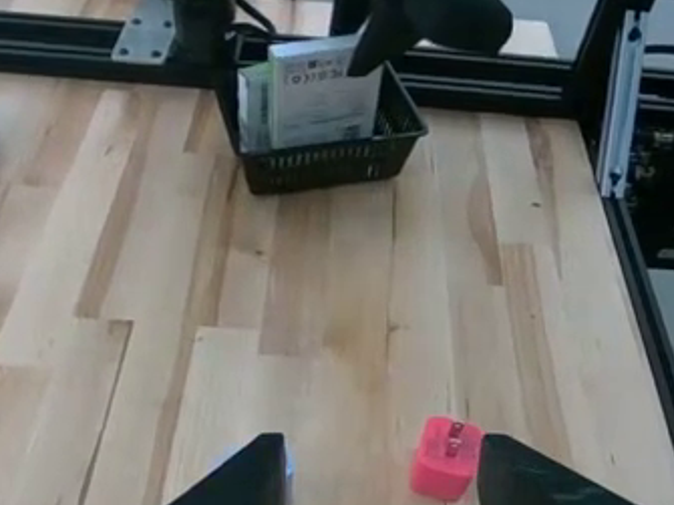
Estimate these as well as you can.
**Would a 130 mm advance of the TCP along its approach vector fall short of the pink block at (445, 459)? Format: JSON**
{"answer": true}

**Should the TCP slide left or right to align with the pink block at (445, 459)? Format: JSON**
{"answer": "right"}

